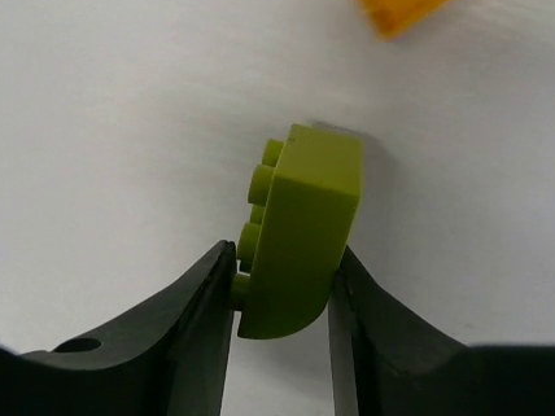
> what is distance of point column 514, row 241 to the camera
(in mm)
Approx. 153mm
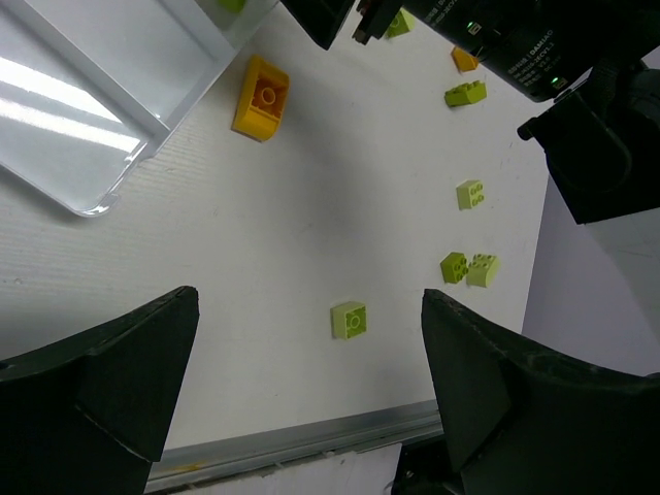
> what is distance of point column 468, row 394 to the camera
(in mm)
Approx. 100mm
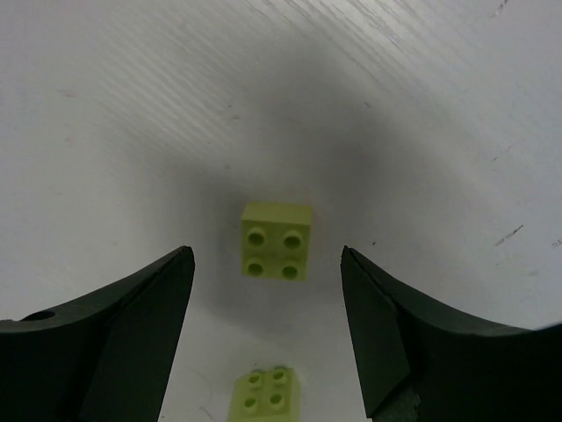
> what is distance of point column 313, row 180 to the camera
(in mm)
Approx. 162mm
